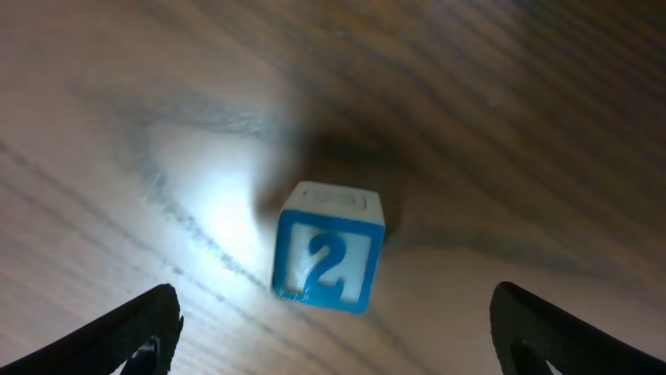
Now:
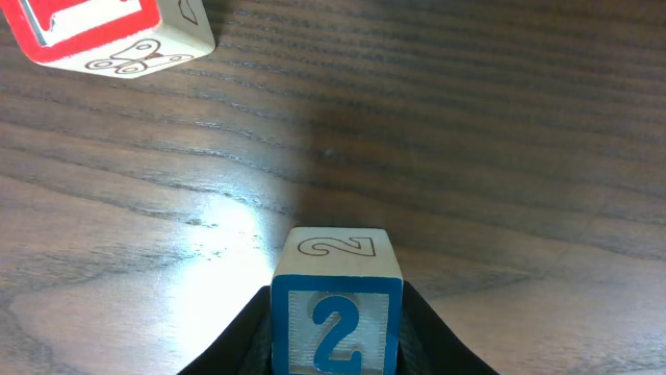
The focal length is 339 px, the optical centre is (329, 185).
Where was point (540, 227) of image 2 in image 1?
[624, 237]
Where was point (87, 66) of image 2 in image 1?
out of view
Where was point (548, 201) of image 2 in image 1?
[642, 218]
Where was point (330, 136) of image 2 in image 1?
[499, 92]
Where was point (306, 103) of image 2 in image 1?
[494, 55]
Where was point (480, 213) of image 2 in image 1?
[584, 205]
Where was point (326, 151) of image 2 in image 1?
[489, 103]
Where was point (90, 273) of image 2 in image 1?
[232, 126]
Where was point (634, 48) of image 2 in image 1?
out of view
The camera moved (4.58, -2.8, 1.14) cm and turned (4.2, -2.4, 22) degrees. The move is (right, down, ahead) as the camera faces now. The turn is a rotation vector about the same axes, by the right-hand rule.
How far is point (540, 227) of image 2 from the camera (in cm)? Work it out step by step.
Same point in image 1: (624, 237)
Lens distortion: small
Corrected for the turn = (624, 237) rotated by (-4.2, 2.4, -22) degrees = (653, 142)
Disparity in x = 653 - 540 = 113 px
Pixels from centre = 653 - 329 = 324 px
Depth = (focal length × move right - pixels from centre × move ahead) / disparity = (339 × 4.58 - 324 × 1.14) / 113 = (1552.62 - 369.36) / 113 = 1183.26 / 113 = 10.5 cm
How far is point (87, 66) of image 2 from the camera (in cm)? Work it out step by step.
Same point in image 1: out of view, so can't triangulate
Estimated depth ≈ 7.5 cm
